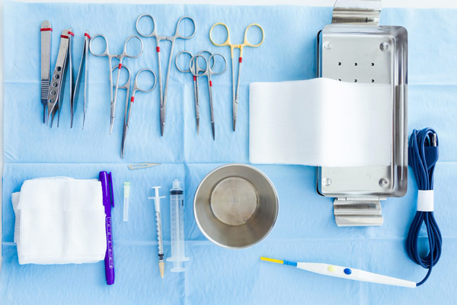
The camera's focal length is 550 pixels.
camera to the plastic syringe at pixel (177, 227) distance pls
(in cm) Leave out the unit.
69.0
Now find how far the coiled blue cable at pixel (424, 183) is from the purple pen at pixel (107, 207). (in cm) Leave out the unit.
39.7
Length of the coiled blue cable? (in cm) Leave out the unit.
18.8
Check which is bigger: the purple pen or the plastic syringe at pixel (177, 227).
purple pen
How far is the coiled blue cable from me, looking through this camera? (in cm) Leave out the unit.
68.8
